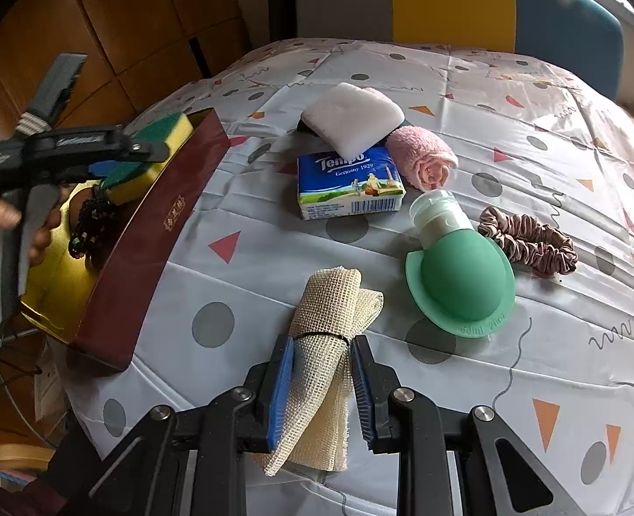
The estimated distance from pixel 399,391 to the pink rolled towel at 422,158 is 17 cm.
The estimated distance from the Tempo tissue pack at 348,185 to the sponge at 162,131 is 19 cm.
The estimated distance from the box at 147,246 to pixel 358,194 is 16 cm.
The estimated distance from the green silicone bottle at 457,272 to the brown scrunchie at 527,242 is 9 cm.
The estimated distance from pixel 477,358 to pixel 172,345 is 20 cm.
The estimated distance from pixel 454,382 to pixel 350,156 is 16 cm.
